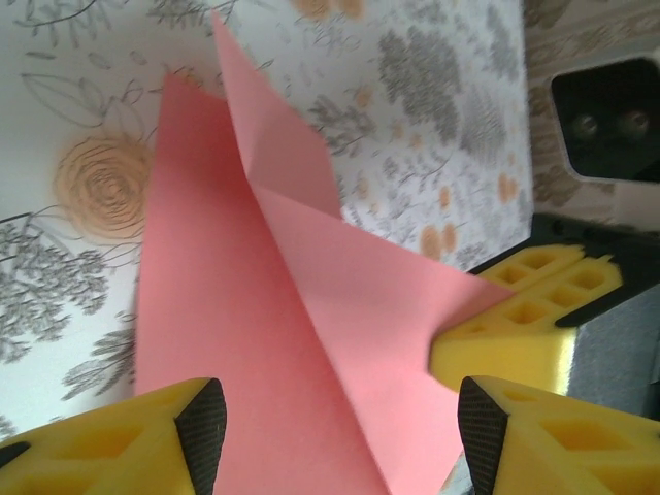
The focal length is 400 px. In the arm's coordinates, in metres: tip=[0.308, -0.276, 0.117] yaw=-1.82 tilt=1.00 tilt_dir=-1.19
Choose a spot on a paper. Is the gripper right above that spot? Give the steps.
Paper: at (225, 317)
Where the gripper would land: (140, 349)
Offset right in the image ≈ 0.033 m
Offset up in the image ≈ 0.011 m
Image right, in the arm's axes = (cos(yaw), sin(yaw)) = (cos(-1.82), sin(-1.82)) = (-0.247, -0.969)
Image up, in the arm's axes = (-sin(yaw), cos(yaw)) = (0.969, -0.247)
Move = offset right × image right + offset up × image up = 0.033 × (-0.247, -0.969) + 0.011 × (0.969, -0.247) = (0.003, -0.035) m
New position = tip + move = (0.308, -0.276) + (0.003, -0.035) = (0.311, -0.311) m
Distance to move = √(0.003² + (-0.035)²) = 0.035 m
Lined up (within 0.02 m)? 0.035 ≥ 0.02, so no
